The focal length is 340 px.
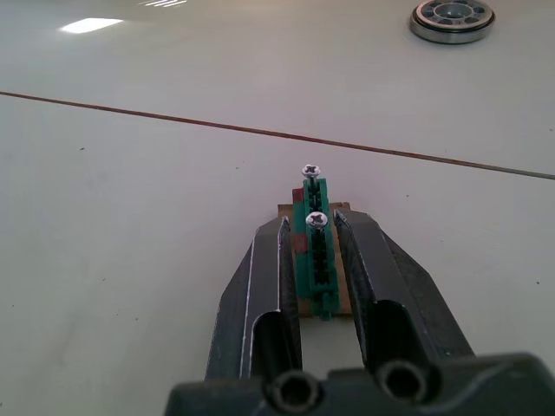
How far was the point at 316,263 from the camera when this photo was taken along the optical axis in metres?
0.099

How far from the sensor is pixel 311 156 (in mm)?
160

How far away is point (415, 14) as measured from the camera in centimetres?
23.2

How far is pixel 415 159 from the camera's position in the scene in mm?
156

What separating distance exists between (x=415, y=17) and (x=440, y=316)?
23.6cm

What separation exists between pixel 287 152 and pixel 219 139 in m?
0.035

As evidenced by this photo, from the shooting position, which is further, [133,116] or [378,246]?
[133,116]

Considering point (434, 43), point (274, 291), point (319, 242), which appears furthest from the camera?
point (434, 43)

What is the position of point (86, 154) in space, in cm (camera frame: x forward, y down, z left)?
(16.4, -2.5, 9.3)

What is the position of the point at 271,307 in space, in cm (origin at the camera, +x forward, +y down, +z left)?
(6.4, 1.9, 0.1)

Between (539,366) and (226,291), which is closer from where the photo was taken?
(539,366)

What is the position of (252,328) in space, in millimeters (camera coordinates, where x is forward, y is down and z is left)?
(61, 22, 4)

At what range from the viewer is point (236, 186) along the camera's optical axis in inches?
5.84

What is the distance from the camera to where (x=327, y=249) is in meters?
0.100

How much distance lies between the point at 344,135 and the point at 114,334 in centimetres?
13.0

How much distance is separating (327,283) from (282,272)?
0.028 m

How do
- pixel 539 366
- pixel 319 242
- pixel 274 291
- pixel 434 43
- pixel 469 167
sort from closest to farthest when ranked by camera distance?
1. pixel 539 366
2. pixel 274 291
3. pixel 319 242
4. pixel 469 167
5. pixel 434 43

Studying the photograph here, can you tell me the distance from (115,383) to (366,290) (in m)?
0.084

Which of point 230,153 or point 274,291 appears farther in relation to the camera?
point 230,153

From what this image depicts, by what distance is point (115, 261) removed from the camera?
5.03 inches

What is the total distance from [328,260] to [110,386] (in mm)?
75

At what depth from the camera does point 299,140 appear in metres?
0.167

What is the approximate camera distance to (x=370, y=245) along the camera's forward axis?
77 mm
